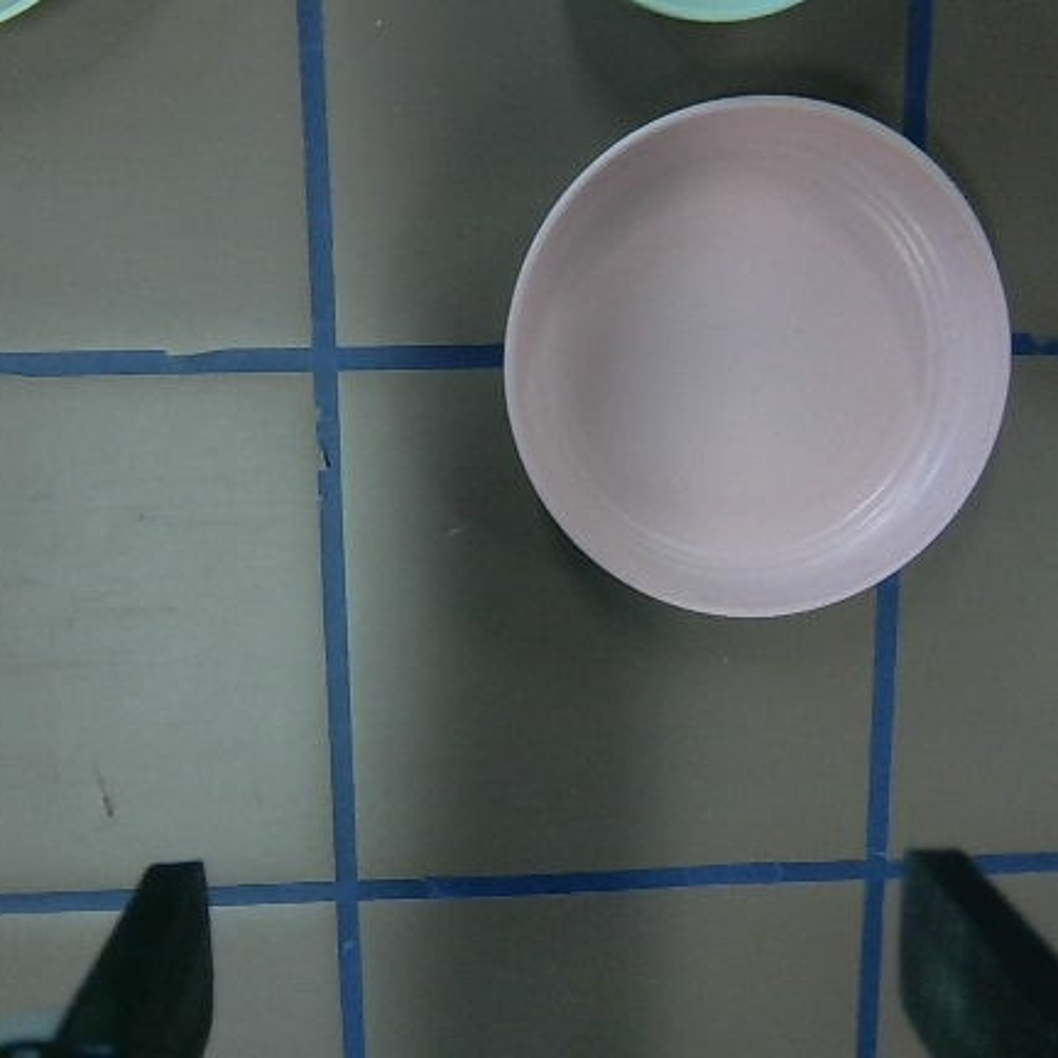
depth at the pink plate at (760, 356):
0.469 m.
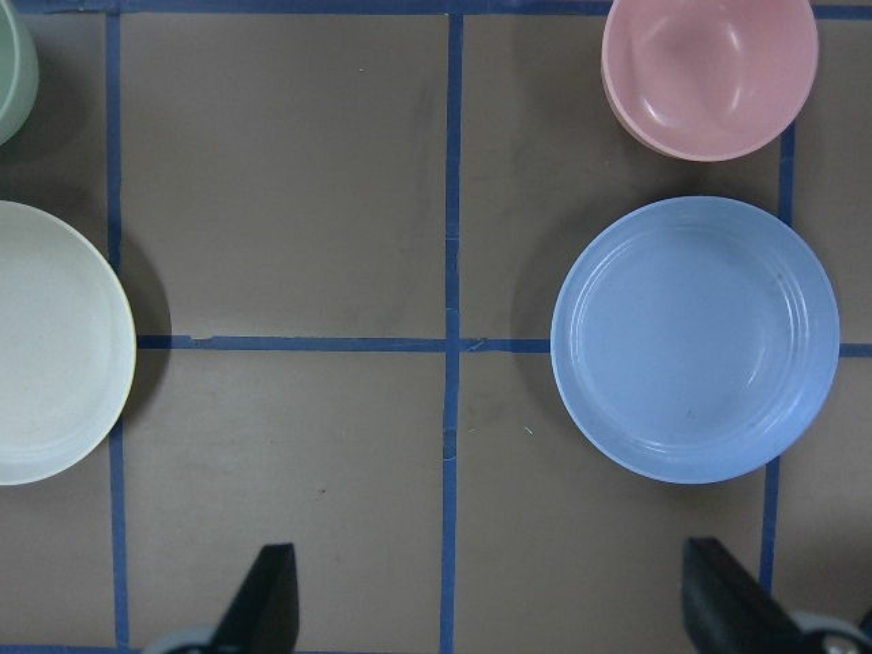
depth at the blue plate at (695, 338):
0.461 m.
